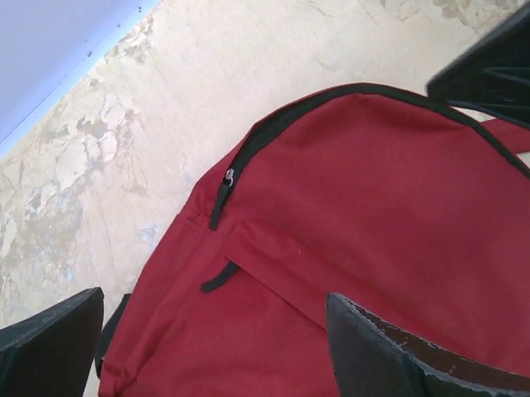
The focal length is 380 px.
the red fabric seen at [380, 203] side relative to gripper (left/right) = right
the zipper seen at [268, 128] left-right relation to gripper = right
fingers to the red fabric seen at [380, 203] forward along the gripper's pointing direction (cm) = 16
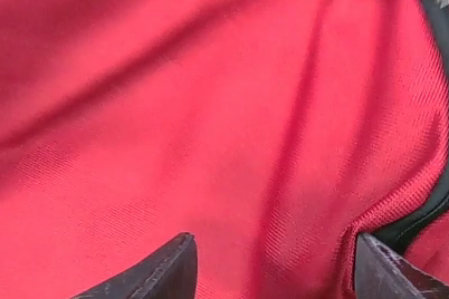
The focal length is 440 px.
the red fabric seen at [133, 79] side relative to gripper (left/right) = left
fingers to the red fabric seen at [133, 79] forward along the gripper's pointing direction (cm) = 9
